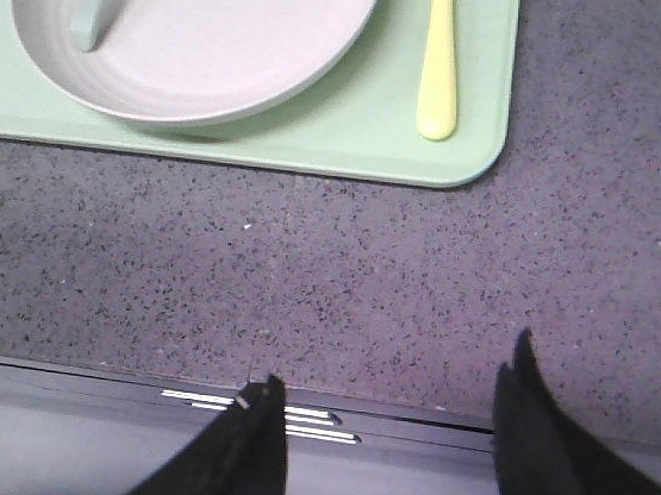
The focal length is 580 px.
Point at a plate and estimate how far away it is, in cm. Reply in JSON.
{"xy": [187, 57], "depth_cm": 36.0}
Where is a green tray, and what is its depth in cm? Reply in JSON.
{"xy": [348, 126], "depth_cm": 33.8}
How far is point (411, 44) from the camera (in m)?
0.35
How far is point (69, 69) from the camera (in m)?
0.35
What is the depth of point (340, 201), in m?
0.32
